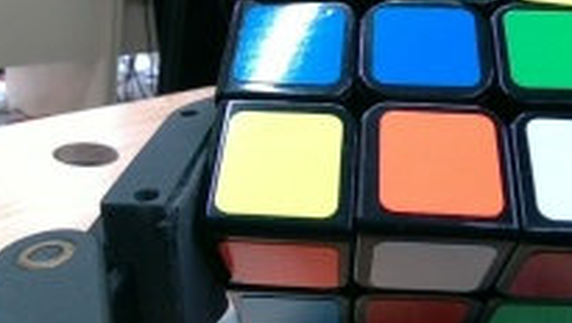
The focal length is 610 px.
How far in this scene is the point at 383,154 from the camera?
85 millimetres

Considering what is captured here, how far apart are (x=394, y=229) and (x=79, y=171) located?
16.76 inches

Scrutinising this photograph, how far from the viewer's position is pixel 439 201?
3.18 inches

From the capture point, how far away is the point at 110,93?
1.988 meters

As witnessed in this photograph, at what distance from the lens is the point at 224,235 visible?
3.31 inches

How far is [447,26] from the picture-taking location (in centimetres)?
9.5

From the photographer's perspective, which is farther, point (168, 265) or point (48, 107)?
point (48, 107)

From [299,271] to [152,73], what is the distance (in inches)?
81.54

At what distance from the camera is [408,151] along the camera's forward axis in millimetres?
85

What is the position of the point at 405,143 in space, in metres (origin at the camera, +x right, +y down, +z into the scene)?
(0.017, -0.003, 0.085)

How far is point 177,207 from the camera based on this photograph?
7.7 cm

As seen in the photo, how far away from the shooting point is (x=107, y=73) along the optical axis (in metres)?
1.956

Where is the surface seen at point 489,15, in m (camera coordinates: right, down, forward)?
(0.034, -0.025, 0.097)

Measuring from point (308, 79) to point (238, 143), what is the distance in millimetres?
15

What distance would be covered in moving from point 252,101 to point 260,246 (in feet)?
0.071

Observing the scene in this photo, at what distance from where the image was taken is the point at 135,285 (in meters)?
0.079

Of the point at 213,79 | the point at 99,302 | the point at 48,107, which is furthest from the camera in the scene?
the point at 48,107

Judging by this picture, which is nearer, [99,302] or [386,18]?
[99,302]

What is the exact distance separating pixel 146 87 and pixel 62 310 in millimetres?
2106

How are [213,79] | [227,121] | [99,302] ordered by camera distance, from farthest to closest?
[213,79] > [227,121] > [99,302]

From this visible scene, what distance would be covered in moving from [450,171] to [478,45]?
0.076 ft

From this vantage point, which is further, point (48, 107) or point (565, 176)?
point (48, 107)

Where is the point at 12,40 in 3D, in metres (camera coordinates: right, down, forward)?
(-0.742, -0.335, 1.727)
